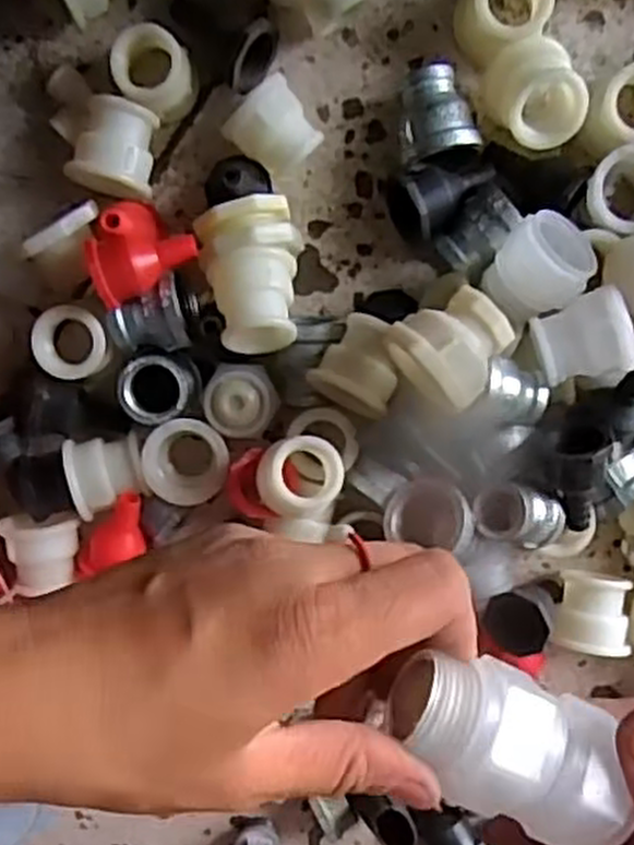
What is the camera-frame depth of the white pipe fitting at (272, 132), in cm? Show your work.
Edges: (244, 96), (306, 159)
Real span across the view ~ 4.3 cm
Apparent span = sqrt((306 - 244)**2 + (159 - 96)**2) = 88 px
Focal length ~ 880 px
Depth = focal length * real span / apparent span = 880 * 4.3 / 88 = 43.0 cm
